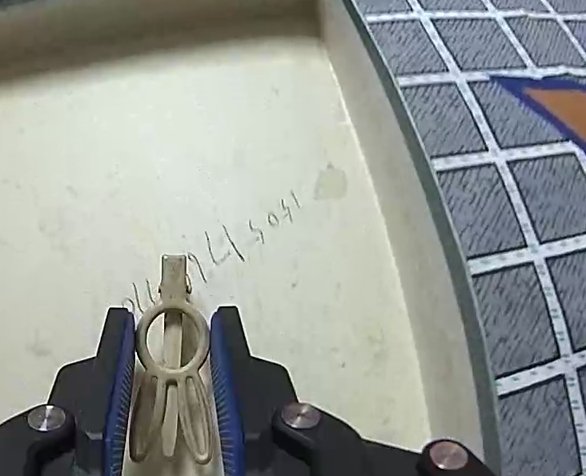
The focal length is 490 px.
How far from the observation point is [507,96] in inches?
7.39

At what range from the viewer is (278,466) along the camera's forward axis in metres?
0.072

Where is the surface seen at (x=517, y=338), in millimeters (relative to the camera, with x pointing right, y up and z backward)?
(73, -32, -144)

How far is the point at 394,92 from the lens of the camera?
0.139 metres

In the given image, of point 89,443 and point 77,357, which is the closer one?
point 89,443

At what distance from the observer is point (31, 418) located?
68 millimetres

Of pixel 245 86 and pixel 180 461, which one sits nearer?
pixel 180 461

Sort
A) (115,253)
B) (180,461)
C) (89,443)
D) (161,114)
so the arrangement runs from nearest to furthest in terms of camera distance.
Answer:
(89,443)
(180,461)
(115,253)
(161,114)

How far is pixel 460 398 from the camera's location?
11.5 cm

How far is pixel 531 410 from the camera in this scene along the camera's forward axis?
13.4 centimetres

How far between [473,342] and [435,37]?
144 millimetres

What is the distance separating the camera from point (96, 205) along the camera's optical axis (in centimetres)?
15.2

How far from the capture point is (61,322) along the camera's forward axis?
134mm

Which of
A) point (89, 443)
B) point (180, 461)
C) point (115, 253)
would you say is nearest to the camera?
point (89, 443)

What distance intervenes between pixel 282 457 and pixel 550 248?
12.9 centimetres

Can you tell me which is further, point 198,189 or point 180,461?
point 198,189

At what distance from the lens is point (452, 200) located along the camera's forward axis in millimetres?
164

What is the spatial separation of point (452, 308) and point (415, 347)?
1.03 inches

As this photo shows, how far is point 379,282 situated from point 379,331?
0.050 ft

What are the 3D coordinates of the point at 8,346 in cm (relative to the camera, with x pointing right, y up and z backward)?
(-8.4, -3.5, -12.9)

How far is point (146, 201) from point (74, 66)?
7.6cm

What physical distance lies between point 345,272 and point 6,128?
0.137 metres

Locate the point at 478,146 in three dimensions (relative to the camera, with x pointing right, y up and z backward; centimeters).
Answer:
(7.1, 3.2, -17.5)
